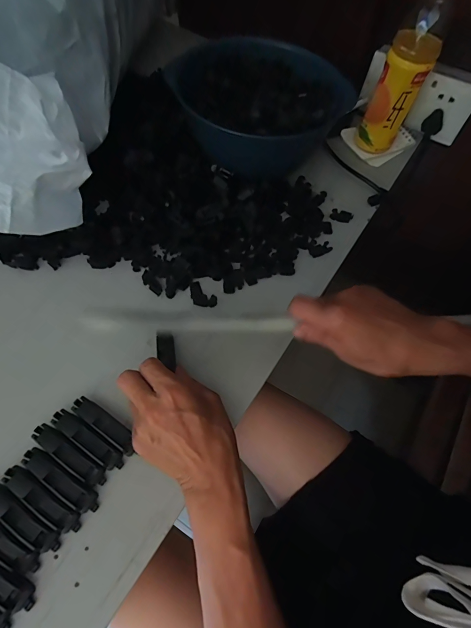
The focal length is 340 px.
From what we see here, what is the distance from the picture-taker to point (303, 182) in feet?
1.59

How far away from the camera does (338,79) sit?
453mm

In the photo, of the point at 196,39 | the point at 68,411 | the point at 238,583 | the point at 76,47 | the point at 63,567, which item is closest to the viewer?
the point at 238,583

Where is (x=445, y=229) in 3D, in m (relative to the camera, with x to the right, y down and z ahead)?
(0.338, -0.136, 0.551)

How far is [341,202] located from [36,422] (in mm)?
450

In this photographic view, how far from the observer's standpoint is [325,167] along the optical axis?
0.51m

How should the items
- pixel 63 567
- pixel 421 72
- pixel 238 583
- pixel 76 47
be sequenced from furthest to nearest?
pixel 421 72 > pixel 76 47 > pixel 63 567 > pixel 238 583

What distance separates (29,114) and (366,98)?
546 mm

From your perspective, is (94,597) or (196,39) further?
(196,39)

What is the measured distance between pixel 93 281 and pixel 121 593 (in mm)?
295

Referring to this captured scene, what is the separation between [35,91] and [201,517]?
0.35 metres

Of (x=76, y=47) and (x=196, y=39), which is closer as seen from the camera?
(x=76, y=47)

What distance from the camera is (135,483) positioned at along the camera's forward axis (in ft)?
0.99

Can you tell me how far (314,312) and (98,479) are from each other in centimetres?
23.6

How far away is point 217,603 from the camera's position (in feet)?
0.80

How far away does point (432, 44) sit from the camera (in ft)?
1.39

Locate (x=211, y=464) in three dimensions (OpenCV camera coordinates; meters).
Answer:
(-0.019, 0.118, 0.269)

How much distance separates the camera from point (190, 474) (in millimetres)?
272

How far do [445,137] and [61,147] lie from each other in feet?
1.94

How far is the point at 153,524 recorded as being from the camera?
29.0cm

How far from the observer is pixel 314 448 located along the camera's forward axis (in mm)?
429

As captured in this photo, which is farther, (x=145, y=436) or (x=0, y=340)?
(x=0, y=340)

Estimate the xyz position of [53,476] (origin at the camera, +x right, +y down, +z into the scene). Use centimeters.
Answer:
(-15.2, 13.6, 28.5)
